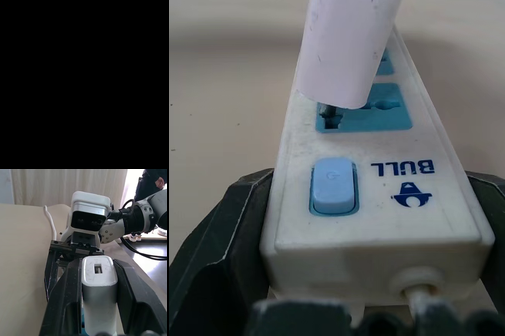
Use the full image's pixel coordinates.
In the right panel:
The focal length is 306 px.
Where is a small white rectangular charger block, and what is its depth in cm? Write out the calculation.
Position in the image: (346, 31)
Endpoints: (305, 24), (388, 39)
Apparent span = √((388 - 305)² + (39 - 24)²) = 84 px
True span ≈ 2.2 cm
Depth = focal length × true span / apparent span = 306 × 2.2 / 84 = 8.0 cm
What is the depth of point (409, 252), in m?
0.068
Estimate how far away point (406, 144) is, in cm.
9.0
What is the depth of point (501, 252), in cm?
6.8
